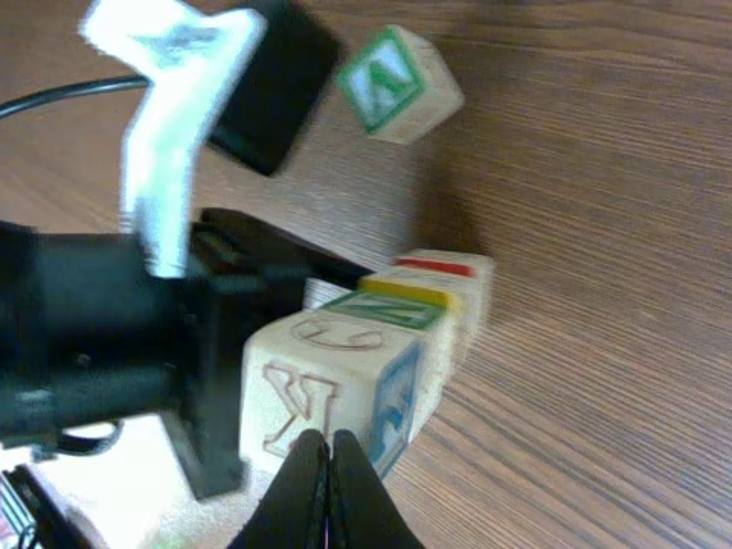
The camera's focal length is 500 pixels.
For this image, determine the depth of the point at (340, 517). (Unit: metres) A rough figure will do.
0.06 metres.

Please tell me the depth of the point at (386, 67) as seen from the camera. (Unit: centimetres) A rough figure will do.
18 centimetres.

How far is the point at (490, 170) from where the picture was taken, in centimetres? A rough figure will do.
20 centimetres.

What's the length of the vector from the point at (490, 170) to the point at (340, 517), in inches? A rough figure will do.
6 inches.

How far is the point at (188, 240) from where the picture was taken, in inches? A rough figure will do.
5 inches.

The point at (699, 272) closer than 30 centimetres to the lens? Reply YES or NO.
YES.

